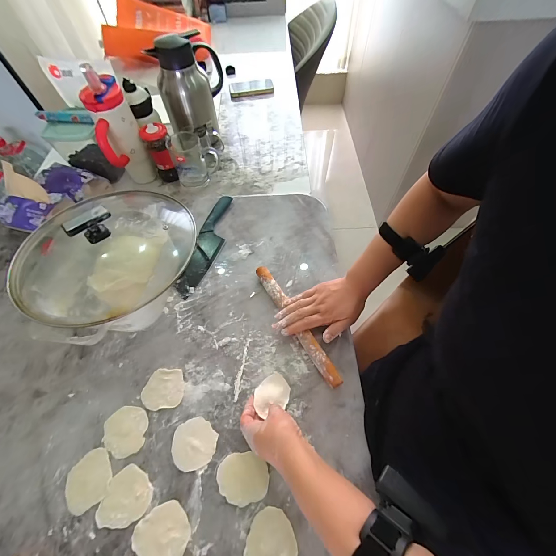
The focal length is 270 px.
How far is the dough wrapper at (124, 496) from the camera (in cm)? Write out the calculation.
Edges: (132, 463), (101, 528)
True span ≈ 10.7 cm
Span in pixels = √((132 − 101)² + (528 − 463)²) = 72 px
Depth = focal length × true span / span in pixels = 270 × 10.7 / 72 = 40.1 cm
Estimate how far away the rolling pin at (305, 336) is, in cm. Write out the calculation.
Edges: (258, 267), (338, 386)
True span ≈ 27.4 cm
Span in pixels = √((338 − 258)² + (386 − 267)²) = 143 px
Depth = focal length × true span / span in pixels = 270 × 27.4 / 143 = 51.7 cm
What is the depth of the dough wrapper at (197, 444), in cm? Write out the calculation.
Edges: (194, 417), (194, 471)
True span ≈ 8.6 cm
Span in pixels = 471 − 417 = 54 px
Depth = focal length × true span / span in pixels = 270 × 8.6 / 54 = 43.0 cm
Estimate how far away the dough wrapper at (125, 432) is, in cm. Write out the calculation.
Edges: (124, 406), (124, 458)
True span ≈ 8.7 cm
Span in pixels = 458 − 406 = 52 px
Depth = focal length × true span / span in pixels = 270 × 8.7 / 52 = 45.2 cm
